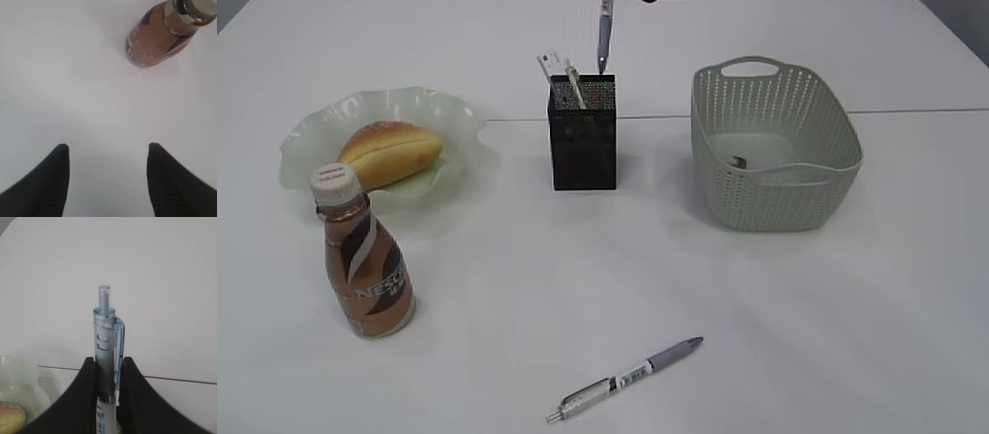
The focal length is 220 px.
In the gripper's forward direction, the gap from the tips to the bottle located at column 168, row 31 measures 0.115 m.
Looking through the wrist camera, the vertical separation between the gripper's forward line and the bottle located at column 168, row 31 is 0.059 m up.
Taken left-right from the claw, the bottle located at column 168, row 31 is located 0.056 m to the right.
